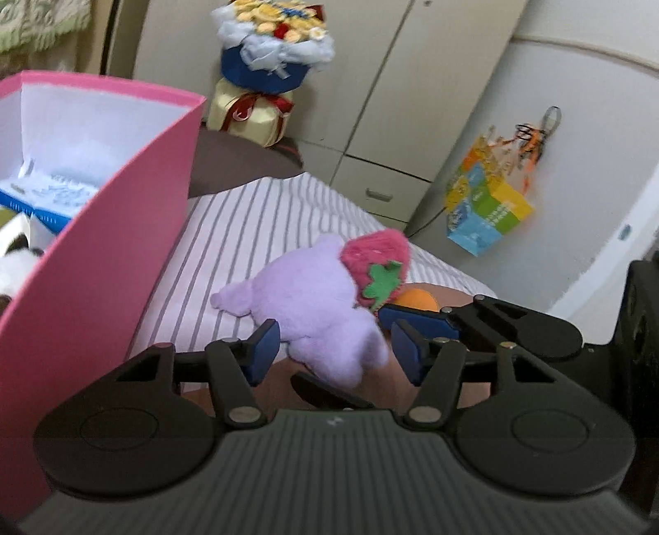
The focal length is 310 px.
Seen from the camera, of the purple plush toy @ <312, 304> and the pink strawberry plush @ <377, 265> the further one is the pink strawberry plush.
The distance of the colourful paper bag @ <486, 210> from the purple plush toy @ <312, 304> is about 569 millimeters.
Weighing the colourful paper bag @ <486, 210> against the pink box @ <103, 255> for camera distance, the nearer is the pink box.
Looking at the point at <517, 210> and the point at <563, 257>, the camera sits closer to the point at <563, 257>.
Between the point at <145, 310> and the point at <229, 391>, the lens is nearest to the point at <229, 391>.
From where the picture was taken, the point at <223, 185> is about 300 millimeters away.
